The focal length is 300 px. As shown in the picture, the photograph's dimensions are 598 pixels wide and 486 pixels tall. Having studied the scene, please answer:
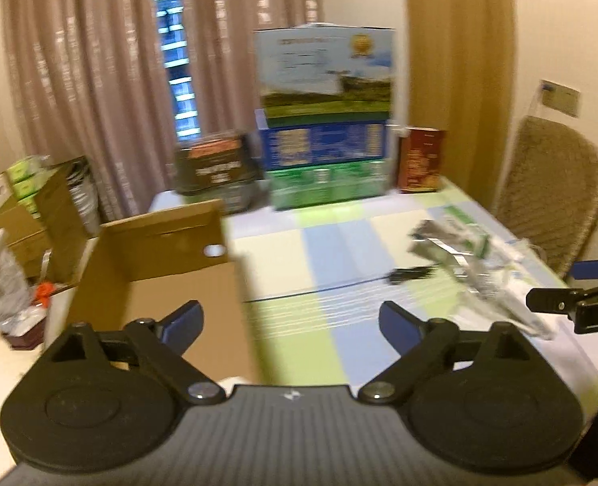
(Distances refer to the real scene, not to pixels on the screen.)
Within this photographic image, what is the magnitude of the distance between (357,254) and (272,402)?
1.600ft

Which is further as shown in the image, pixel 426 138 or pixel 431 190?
pixel 431 190

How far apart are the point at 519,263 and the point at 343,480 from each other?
0.598 metres

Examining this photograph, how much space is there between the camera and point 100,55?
3.421ft

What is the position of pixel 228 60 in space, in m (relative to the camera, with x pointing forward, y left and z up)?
(1.265, 0.350, 0.906)

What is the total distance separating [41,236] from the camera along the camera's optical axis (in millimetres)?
795

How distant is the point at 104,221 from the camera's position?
1483mm

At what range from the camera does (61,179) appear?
3.274ft

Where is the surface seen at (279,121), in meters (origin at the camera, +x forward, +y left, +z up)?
(0.553, 0.037, 0.238)

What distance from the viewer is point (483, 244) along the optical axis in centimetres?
45.8

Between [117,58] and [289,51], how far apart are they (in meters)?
1.244

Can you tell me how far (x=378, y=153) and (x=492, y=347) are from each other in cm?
61.5

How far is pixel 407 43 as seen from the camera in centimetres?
67.0

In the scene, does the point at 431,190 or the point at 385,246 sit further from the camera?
the point at 431,190

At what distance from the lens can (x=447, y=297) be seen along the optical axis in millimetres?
427

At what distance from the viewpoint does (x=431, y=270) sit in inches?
18.88

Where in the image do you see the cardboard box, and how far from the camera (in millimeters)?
[150, 266], 482 millimeters

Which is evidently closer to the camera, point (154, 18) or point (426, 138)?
point (426, 138)
